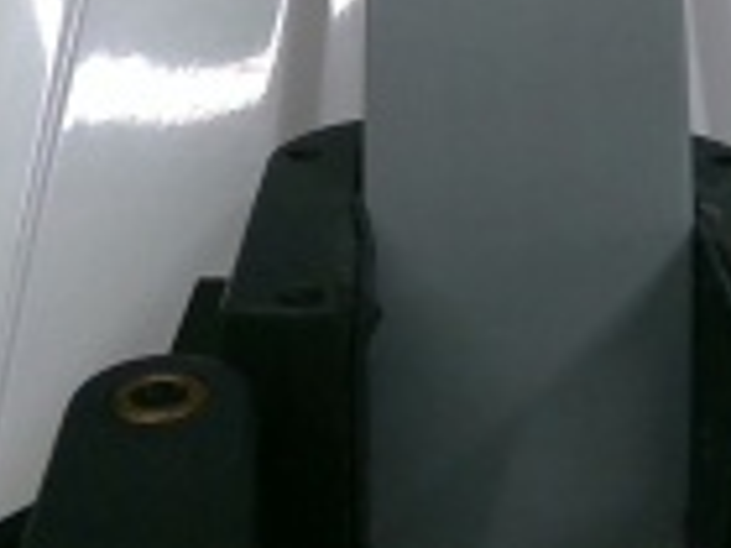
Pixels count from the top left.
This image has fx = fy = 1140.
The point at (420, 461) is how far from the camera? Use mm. roughly 88 mm
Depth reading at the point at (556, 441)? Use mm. roughly 88 mm
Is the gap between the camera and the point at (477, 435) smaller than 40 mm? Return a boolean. false
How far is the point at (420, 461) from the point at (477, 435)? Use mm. roughly 5 mm
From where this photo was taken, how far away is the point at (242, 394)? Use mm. roughly 71 mm
